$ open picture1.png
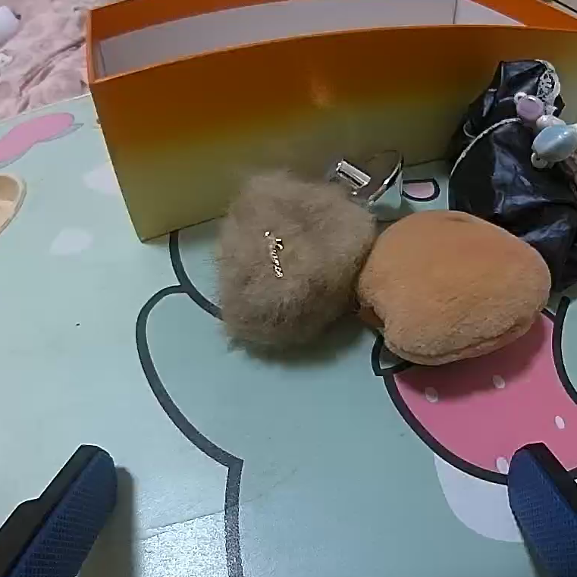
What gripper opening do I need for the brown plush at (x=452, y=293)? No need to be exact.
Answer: Roughly 2 inches.
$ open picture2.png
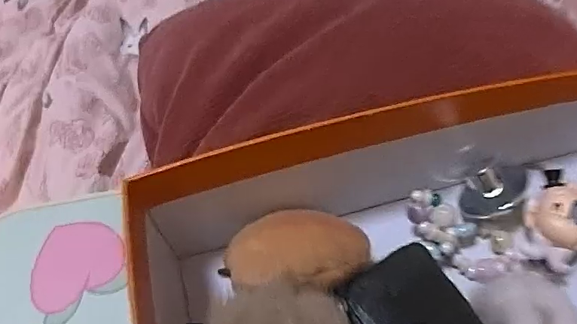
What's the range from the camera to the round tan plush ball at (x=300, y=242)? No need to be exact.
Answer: Roughly 6 inches from the viewpoint.
